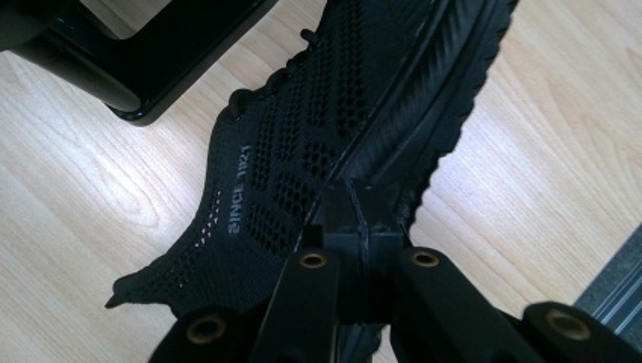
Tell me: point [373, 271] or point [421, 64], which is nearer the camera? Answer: point [373, 271]
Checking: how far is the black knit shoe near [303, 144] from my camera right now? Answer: 12.9cm
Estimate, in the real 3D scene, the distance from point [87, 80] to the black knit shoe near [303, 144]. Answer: 10.4cm
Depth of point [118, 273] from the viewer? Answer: 19.1cm
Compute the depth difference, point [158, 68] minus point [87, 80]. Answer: 4.3cm
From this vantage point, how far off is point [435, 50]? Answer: 11.0cm
